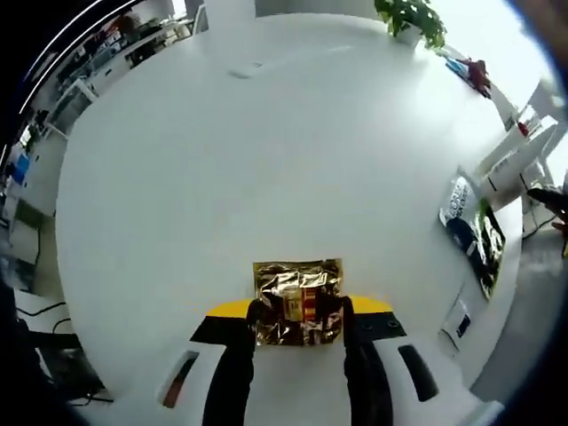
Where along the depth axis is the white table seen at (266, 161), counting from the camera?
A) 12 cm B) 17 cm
B)
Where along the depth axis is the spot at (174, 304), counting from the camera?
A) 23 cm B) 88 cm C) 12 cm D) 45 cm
C)
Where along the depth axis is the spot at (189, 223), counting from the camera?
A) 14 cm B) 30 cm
A)
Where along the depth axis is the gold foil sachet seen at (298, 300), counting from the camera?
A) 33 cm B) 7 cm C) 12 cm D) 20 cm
C)
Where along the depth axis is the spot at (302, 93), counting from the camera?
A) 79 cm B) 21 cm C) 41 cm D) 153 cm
B)
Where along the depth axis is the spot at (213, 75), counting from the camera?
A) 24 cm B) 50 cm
A)
